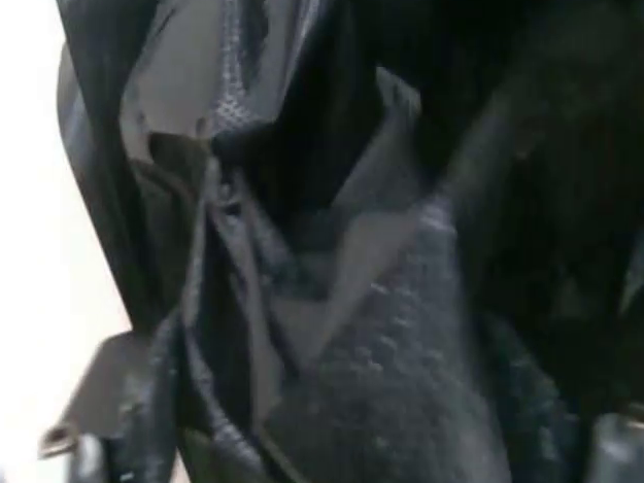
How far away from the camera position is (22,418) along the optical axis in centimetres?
21.0

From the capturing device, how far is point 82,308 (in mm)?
215

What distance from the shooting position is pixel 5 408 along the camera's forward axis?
0.207 meters

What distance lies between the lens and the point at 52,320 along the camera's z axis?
21.0 centimetres

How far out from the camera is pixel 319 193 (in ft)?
0.429

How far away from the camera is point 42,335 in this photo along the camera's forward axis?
0.209 metres
